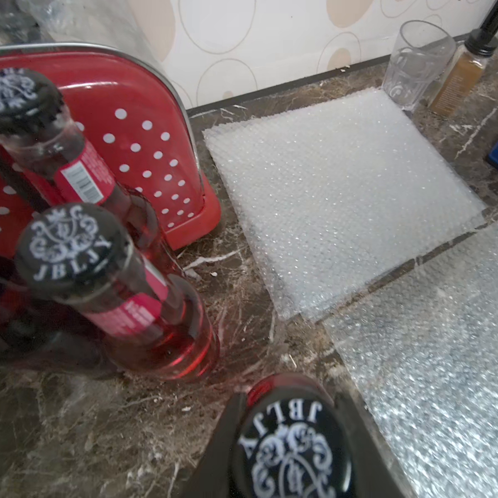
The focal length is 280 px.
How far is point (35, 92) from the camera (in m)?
0.099
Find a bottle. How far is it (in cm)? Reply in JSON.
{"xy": [81, 265], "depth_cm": 7.6}
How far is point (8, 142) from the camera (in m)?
0.101
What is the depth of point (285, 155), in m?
0.382
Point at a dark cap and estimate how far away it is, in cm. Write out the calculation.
Position in the image: (14, 101)
Opposite edges: (14, 67), (14, 134)
Apparent span = 134 - 67 = 67 px
True span ~ 2.5 cm
Depth = focal length * true span / apparent span = 280 * 2.5 / 67 = 10.4 cm
